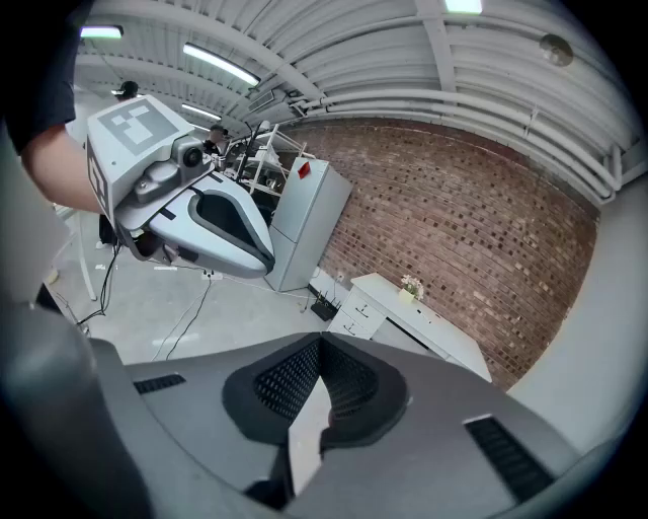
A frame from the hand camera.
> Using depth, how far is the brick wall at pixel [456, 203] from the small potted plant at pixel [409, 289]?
93.0 cm
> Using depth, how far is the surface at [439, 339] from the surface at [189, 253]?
124.6 cm
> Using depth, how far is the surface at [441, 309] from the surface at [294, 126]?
397.7 cm
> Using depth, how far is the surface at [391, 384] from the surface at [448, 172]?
183.5 cm
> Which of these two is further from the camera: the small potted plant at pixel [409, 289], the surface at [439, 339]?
the small potted plant at pixel [409, 289]
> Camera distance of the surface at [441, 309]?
119.7 cm
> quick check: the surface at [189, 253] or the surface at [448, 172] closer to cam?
the surface at [189, 253]
